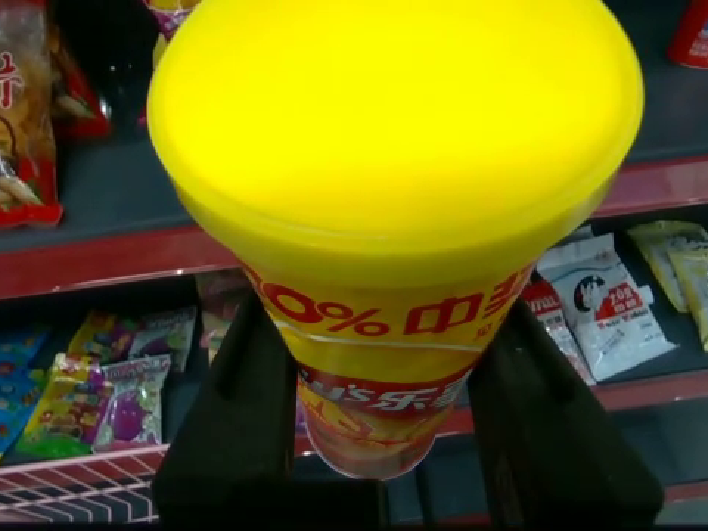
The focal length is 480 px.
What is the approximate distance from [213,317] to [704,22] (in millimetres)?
741

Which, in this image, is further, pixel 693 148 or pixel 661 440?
pixel 661 440

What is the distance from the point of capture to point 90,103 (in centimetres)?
50.6

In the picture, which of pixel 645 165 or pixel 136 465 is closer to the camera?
pixel 645 165

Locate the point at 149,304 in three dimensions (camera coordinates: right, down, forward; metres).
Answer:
(-0.366, 0.071, 0.843)

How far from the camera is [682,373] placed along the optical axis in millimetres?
722

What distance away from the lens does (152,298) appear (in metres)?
0.848

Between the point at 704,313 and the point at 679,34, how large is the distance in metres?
0.453

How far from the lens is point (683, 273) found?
809 mm

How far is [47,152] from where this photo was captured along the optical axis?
0.428 meters

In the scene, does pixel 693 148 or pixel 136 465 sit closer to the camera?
pixel 693 148

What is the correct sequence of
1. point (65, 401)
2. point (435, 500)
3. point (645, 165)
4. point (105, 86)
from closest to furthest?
point (645, 165) → point (105, 86) → point (65, 401) → point (435, 500)

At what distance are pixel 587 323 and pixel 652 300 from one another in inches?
5.10

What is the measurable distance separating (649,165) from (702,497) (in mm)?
1008

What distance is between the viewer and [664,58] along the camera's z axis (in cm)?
50.9

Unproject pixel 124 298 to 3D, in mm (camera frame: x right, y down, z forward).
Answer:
(-412, 60, 846)

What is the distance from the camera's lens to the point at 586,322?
0.745 meters

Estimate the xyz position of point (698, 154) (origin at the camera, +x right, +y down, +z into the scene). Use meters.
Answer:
(0.277, -0.089, 0.396)

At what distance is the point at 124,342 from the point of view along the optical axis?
2.583 ft

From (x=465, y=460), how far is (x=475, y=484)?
49 mm

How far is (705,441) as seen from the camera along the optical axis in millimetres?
1030

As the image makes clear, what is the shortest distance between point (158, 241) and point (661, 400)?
75.3 centimetres

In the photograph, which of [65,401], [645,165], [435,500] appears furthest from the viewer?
[435,500]
